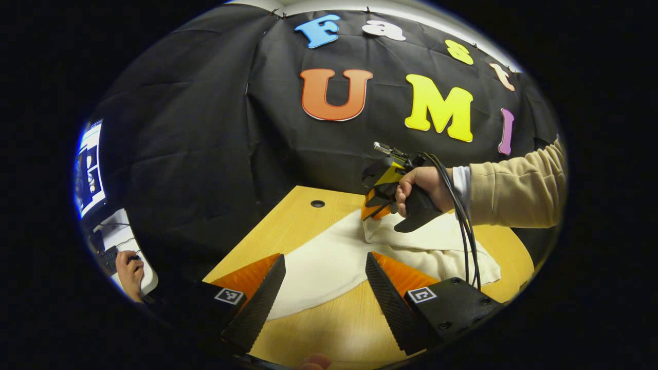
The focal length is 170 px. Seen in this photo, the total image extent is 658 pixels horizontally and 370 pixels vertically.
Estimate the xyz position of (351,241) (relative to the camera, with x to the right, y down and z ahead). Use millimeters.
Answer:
(58, 145, 381)

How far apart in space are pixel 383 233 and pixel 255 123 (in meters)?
0.743

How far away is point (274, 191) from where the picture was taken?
0.820 meters

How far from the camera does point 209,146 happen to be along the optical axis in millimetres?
571

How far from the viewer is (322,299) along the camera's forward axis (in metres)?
0.220

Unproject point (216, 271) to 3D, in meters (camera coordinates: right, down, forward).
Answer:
(-0.227, 0.189, 0.239)

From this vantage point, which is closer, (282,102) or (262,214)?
(282,102)

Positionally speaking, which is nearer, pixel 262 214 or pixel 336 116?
pixel 336 116

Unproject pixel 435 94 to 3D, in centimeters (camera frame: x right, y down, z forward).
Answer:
(45.9, -46.2, 47.2)

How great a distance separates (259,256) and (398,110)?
72.6 centimetres

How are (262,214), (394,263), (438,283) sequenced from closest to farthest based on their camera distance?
1. (438,283)
2. (394,263)
3. (262,214)

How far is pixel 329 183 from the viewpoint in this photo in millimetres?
728

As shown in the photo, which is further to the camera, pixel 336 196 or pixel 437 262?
pixel 336 196

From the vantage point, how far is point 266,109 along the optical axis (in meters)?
0.628

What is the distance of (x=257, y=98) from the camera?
0.606m

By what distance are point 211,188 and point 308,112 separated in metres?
0.594

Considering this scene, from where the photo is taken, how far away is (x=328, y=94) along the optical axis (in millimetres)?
587

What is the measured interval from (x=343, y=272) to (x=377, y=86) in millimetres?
736

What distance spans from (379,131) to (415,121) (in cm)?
16.4

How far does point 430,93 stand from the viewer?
1.570ft

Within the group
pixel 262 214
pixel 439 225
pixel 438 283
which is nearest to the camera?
pixel 438 283

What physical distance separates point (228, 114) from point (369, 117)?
0.626 m

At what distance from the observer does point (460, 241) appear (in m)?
0.374
